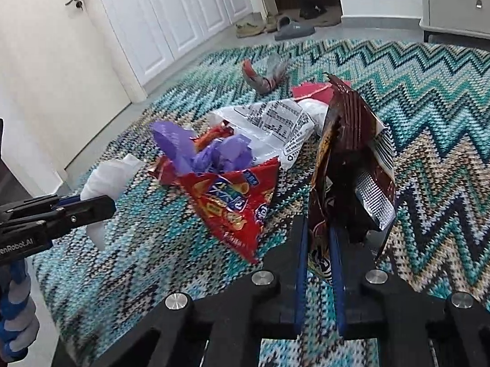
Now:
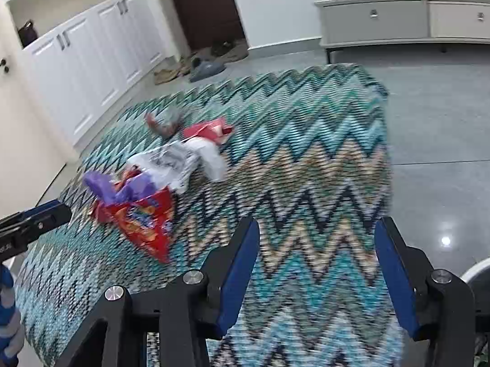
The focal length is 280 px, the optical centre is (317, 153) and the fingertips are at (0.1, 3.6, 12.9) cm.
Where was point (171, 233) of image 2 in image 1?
[264, 221]
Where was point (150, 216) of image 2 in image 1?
[241, 196]
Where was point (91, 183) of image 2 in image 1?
[162, 137]
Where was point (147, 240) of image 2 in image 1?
[232, 229]
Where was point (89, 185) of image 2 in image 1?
[157, 137]
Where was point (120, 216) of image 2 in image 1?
[198, 190]
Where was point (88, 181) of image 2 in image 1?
[159, 134]
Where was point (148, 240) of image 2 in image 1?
[234, 230]
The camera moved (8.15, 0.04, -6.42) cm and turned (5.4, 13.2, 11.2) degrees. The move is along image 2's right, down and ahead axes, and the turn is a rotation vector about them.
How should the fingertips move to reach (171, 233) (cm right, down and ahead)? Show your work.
Match in image 1: (264, 221)
Lens distortion: too large to triangulate
Estimated depth ≈ 27.2 cm
Right of the camera ≈ -16.2 cm
Down from the camera ≈ 9.0 cm
Offset = (right, down, depth) − fingertips = (-16.2, 9.0, 27.2) − (0.1, 3.6, 12.9) = (-16.3, 5.4, 14.3) cm
Between the fingers? no
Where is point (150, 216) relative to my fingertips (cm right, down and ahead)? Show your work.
Match in image 1: (241, 196)
Lens distortion: too large to triangulate
Estimated depth ≈ 25.2 cm
Right of the camera ≈ -17.6 cm
Down from the camera ≈ 6.7 cm
Offset = (right, down, depth) − fingertips = (-17.6, 6.7, 25.2) − (0.1, 3.6, 12.9) = (-17.7, 3.1, 12.3) cm
Between the fingers? no
